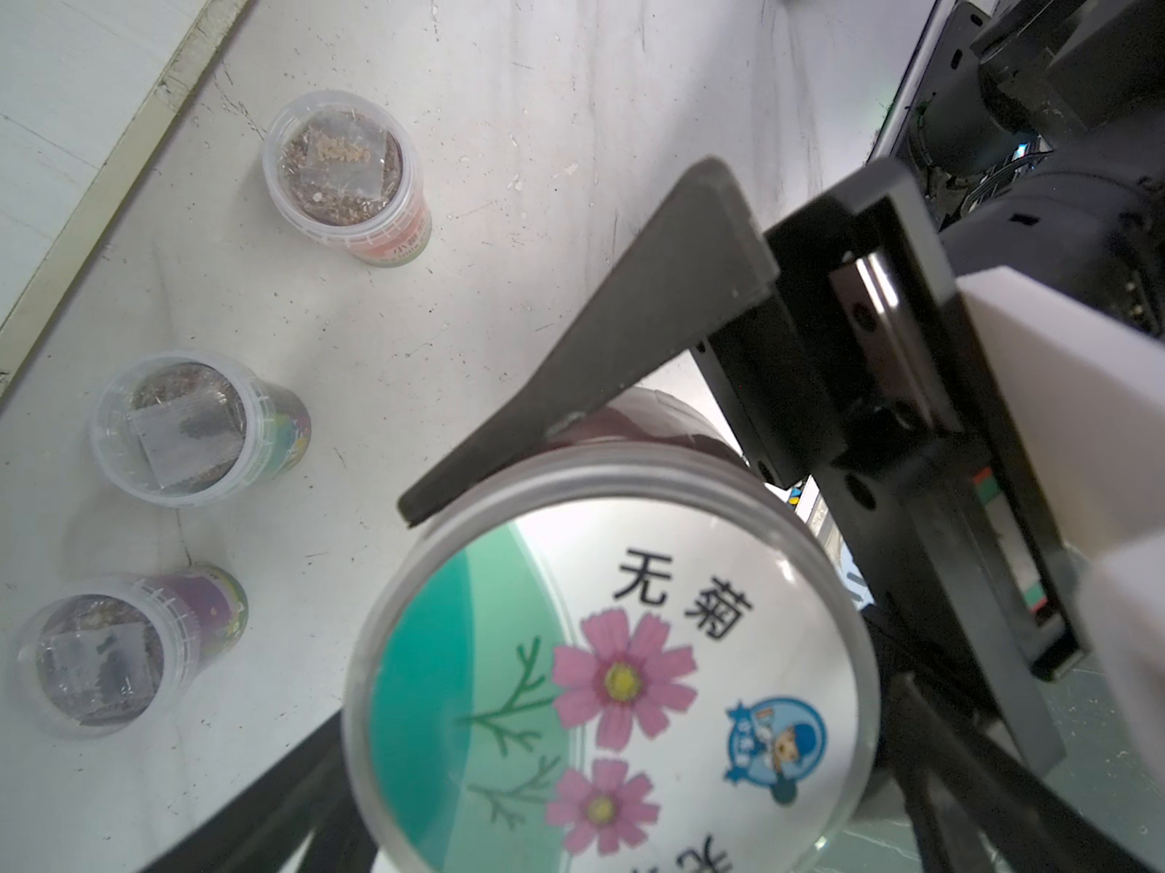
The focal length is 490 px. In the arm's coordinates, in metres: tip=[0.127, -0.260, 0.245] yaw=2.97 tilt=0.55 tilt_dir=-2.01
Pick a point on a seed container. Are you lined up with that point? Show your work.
Seed container: pixel (607, 679)
Spot straight below the gripper: (653, 707)
Offset right in the image ~ -0.010 m
Offset up in the image ~ 0.013 m
Image right, in the arm's axes = (cos(yaw), sin(yaw)) = (cos(2.97), sin(2.97)) = (-0.985, 0.171)
Image up, in the arm's axes = (-sin(yaw), cos(yaw)) = (-0.171, -0.985)
Move = offset right * image right + offset up * image up = -0.010 * (-0.985, 0.171) + 0.013 * (-0.171, -0.985) = (0.008, -0.015) m
New position = tip + move = (0.127, -0.260) + (0.008, -0.015) = (0.135, -0.275) m
Length of the move = sqrt(0.008**2 + (-0.015)**2) = 0.017 m
Lined up (within 0.02 m)? 0.017 < 0.02, so yes
